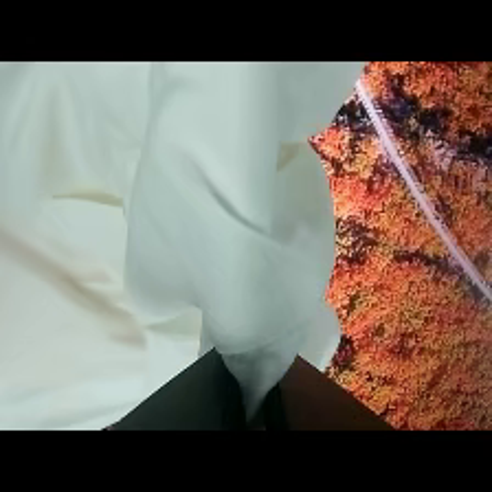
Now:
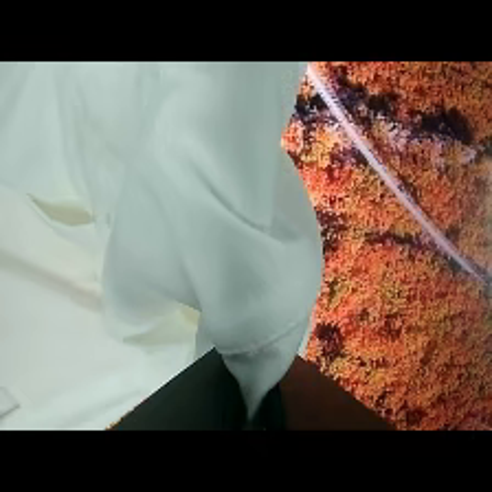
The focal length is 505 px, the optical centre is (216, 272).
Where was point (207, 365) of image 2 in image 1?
on the gripper
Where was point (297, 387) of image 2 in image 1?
on the gripper
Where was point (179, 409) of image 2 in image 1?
on the gripper
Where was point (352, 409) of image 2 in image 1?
on the gripper
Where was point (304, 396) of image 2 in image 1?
on the gripper
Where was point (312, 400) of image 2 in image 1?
on the gripper
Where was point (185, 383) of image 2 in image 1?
on the gripper
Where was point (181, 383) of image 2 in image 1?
on the gripper
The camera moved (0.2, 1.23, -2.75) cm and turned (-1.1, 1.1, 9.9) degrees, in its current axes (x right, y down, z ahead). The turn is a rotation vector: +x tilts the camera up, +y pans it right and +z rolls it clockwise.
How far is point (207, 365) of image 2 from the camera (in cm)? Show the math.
In image 1: it moves with the camera, so can't triangulate
Depth ≈ 13.8 cm
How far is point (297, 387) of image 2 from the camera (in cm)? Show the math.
In image 1: it moves with the camera, so can't triangulate
Depth ≈ 12.4 cm
